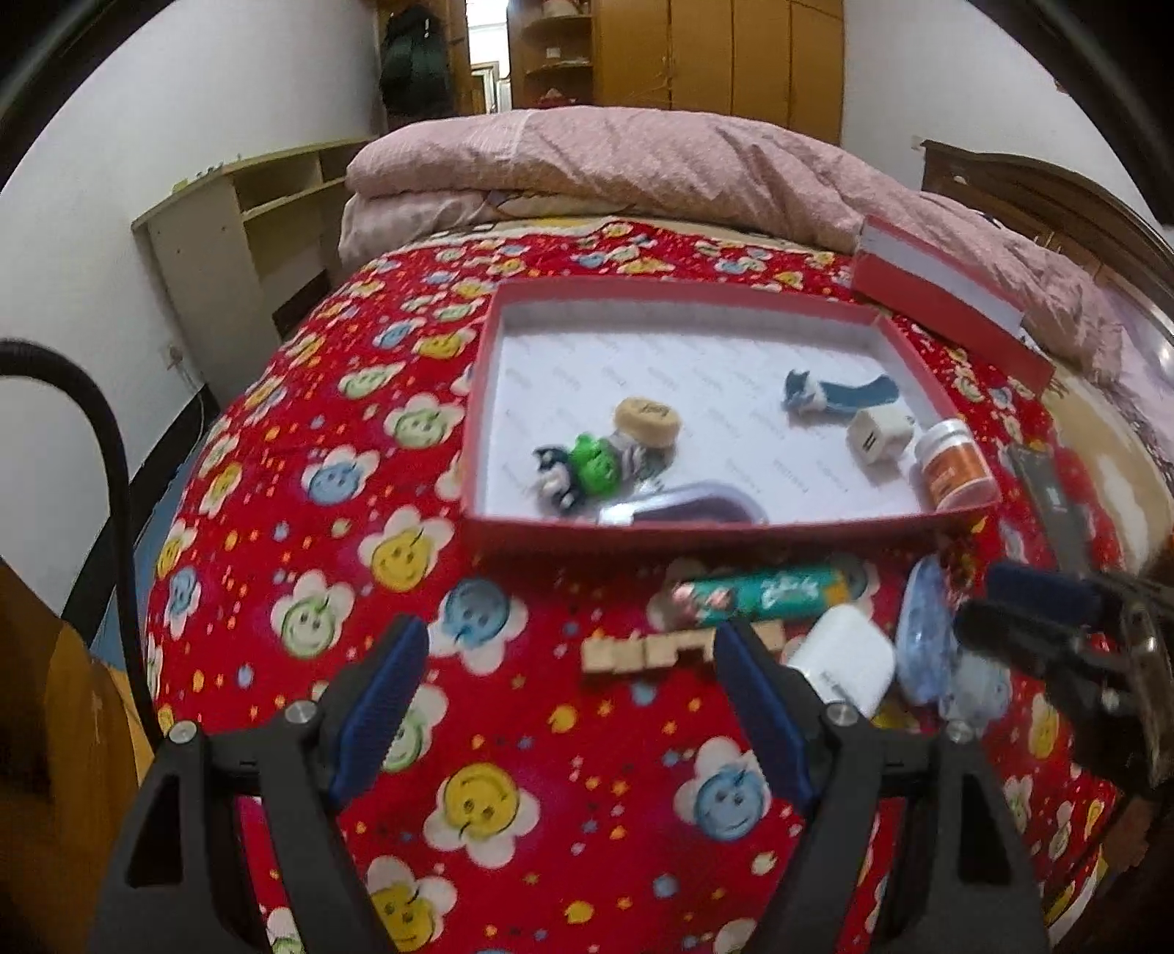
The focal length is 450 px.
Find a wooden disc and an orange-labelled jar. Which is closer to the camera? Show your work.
Wooden disc: pixel (646, 420), depth ≈ 19.7 cm
Orange-labelled jar: pixel (954, 465), depth ≈ 17.1 cm
Compare the depths: 17.1 < 19.7
Closer to the camera: orange-labelled jar
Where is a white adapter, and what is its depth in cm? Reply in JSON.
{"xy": [844, 661], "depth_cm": 13.4}
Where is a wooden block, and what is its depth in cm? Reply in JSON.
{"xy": [654, 653], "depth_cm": 14.9}
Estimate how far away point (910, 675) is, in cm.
12.8
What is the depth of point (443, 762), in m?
0.137
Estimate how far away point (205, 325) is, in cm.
94.4
